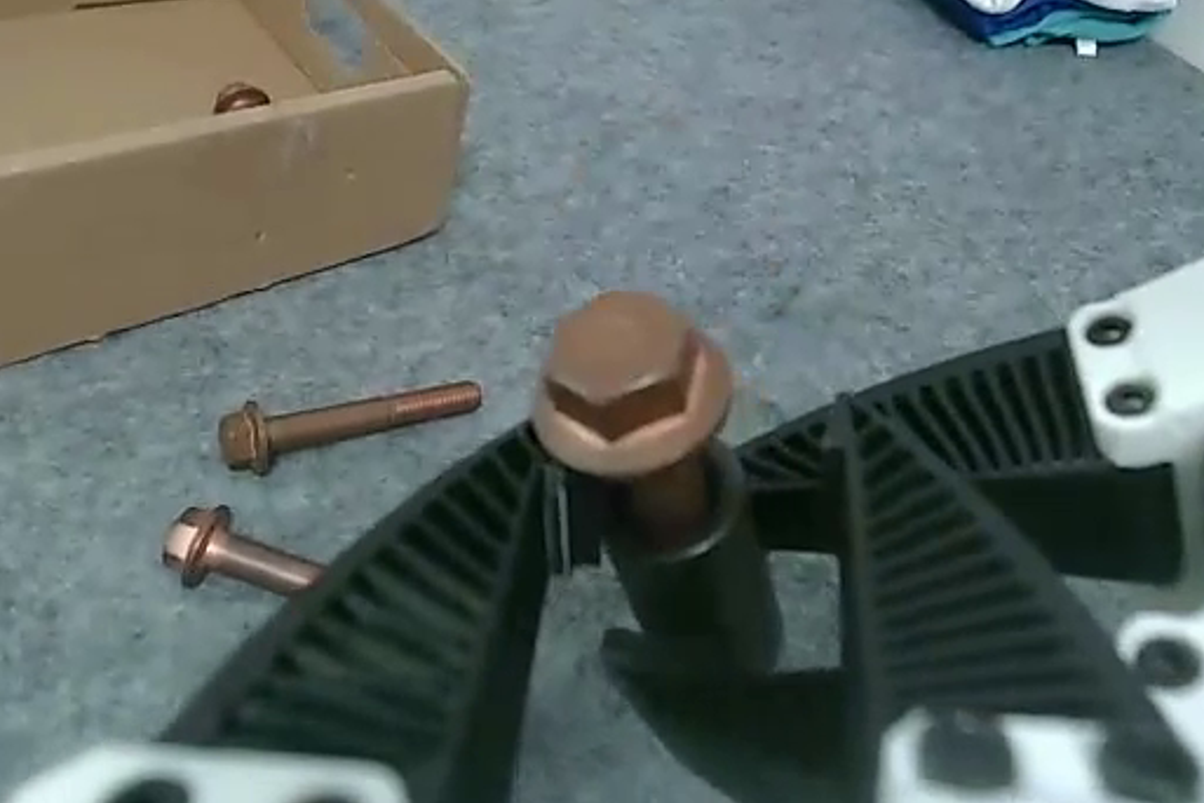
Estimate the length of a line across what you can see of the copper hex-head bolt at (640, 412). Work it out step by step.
Real span ≈ 1.8 cm
Endpoints: (591, 472), (703, 337)
Apparent span = √((703 − 591)² + (472 − 337)²) = 175 px
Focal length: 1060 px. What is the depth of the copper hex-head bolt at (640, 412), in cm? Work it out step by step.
Depth = focal length × real span / apparent span = 1060 × 1.8 / 175 = 10.9 cm
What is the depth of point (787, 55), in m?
0.563
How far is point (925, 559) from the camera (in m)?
0.103
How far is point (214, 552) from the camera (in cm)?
26.4
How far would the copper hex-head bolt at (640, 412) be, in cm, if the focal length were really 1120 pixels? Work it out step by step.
Depth = focal length × real span / apparent span = 1120 × 1.8 / 175 = 11.5 cm
